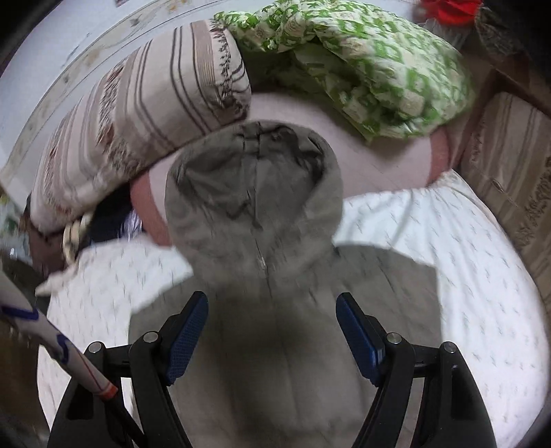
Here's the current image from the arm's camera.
### Is the point at <271, 140> or the point at <350, 206> the nearer one?
the point at <271, 140>

### Is the point at <169, 293> or the point at <193, 183> the nearer one?
the point at <193, 183>

### Is the point at <354, 234> or the point at <362, 263> the nearer one?
the point at <362, 263>

### I need the actual distance from the point at <271, 140> to the point at <350, 206>, not the on-screen one. Roughly is fine.
205mm

### What depth would a depth sensor at the camera report for the point at <113, 341>? Roughly is fine.
315mm

### The point at <362, 263> is how far from the point at <193, 183>? Roughly is fine.
280mm

